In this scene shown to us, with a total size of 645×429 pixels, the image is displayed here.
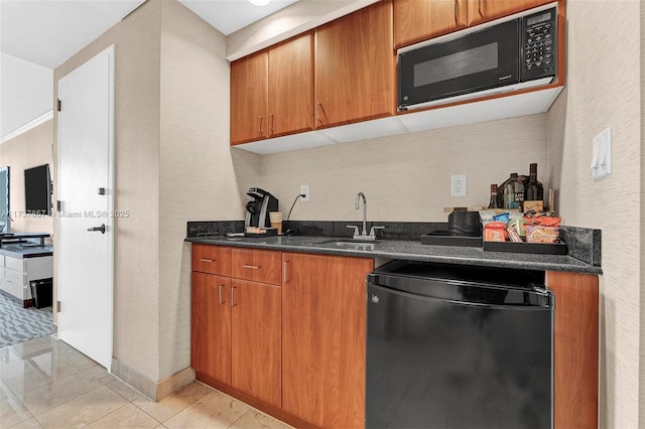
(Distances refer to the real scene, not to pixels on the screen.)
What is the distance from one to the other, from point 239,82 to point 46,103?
131 inches

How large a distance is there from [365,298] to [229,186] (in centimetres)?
140

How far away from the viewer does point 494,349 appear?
3.01 feet

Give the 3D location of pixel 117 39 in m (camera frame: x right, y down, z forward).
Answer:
(-1.41, -1.20, 1.99)

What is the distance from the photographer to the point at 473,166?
164 cm

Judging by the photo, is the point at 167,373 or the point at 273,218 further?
the point at 273,218

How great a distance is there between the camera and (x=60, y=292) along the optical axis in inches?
95.2

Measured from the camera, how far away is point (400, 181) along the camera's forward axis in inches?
72.9

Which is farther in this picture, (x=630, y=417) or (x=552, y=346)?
(x=552, y=346)

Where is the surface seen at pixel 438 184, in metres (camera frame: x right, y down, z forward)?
(0.70, -0.18, 1.73)

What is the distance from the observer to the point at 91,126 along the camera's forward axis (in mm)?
2131

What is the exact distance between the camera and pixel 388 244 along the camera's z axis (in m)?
1.56

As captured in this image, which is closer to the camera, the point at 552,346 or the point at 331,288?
the point at 552,346

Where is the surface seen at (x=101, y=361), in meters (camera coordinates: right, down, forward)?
(-1.56, 1.04, 2.04)

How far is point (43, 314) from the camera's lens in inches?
123

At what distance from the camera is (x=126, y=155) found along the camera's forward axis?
1900 millimetres

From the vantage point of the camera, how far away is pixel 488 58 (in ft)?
4.17

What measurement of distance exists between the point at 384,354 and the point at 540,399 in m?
0.49

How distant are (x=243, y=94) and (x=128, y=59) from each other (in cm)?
74

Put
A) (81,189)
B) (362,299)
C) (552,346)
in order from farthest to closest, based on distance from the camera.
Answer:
(81,189)
(362,299)
(552,346)

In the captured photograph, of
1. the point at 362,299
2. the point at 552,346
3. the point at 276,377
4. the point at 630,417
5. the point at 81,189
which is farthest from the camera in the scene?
the point at 81,189

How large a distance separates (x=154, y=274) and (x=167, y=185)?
534 millimetres

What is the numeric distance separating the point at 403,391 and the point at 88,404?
1.78 meters
